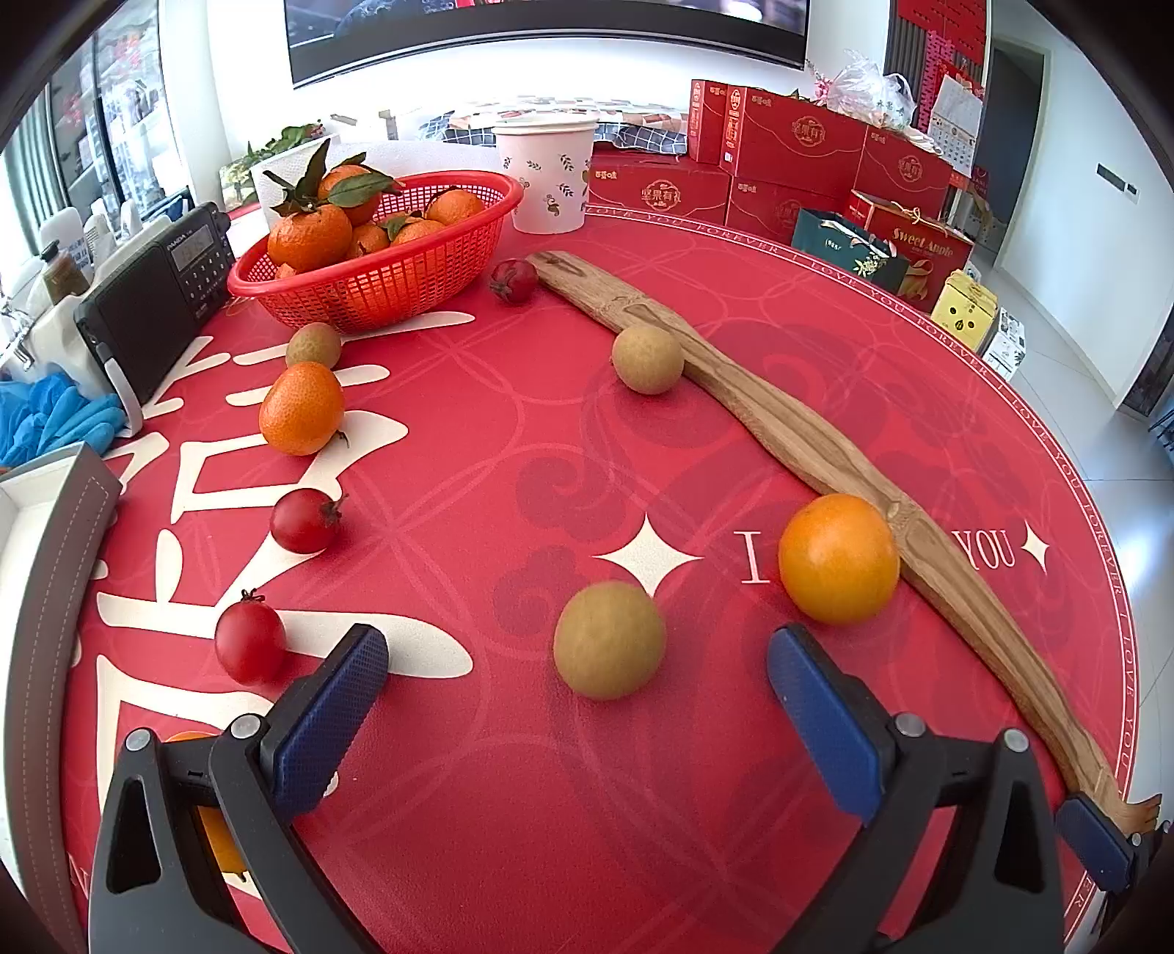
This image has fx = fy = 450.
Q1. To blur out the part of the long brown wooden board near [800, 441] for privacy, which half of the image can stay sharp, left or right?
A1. left

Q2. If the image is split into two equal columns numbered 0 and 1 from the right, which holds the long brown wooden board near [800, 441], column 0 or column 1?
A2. column 0

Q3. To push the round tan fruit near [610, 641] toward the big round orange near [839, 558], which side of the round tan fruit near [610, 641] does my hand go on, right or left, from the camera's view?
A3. left

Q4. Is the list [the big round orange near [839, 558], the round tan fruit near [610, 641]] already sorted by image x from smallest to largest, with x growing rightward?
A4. no

